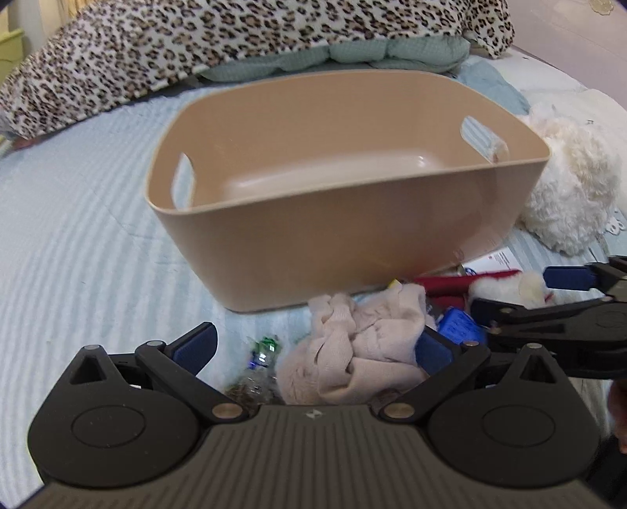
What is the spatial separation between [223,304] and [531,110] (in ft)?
1.327

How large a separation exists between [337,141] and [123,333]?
0.961ft

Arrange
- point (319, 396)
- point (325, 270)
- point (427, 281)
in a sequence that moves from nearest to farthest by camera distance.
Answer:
1. point (319, 396)
2. point (325, 270)
3. point (427, 281)

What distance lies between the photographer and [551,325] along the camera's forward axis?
109mm

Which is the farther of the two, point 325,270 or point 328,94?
point 328,94

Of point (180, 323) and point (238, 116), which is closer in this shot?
point (180, 323)

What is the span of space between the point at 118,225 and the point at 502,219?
378 mm

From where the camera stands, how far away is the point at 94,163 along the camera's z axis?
1.203 feet

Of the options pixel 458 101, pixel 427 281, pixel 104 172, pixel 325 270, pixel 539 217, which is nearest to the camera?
pixel 325 270

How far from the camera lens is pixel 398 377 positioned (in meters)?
0.112

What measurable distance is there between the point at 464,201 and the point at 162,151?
0.207 meters

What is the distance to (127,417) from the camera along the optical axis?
0.049 meters

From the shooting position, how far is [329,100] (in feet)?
0.924

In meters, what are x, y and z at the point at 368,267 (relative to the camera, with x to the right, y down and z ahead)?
(0.035, 0.008, 0.190)

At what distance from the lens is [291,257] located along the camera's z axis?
0.543 feet

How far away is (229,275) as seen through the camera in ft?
0.562

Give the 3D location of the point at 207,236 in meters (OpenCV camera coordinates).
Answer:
(-0.054, -0.009, 0.141)

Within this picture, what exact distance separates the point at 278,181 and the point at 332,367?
0.802 feet

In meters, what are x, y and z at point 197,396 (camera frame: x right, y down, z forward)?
(-0.030, 0.036, 0.064)

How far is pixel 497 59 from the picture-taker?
1.777 ft

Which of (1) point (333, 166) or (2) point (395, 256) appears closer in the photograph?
(2) point (395, 256)

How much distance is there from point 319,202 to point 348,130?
8.44 inches

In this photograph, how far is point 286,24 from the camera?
454mm
